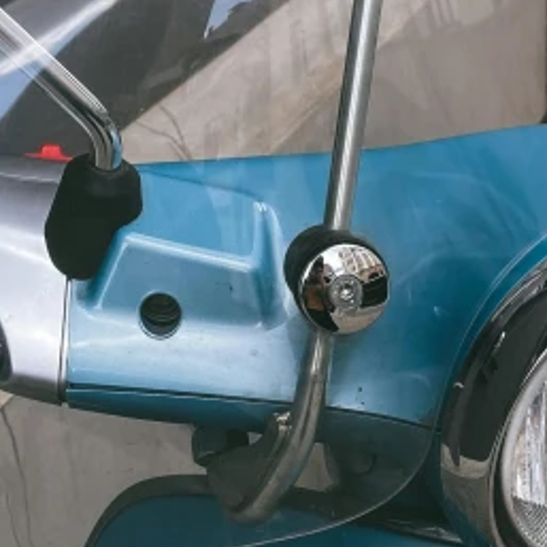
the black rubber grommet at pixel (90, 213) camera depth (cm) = 101.6
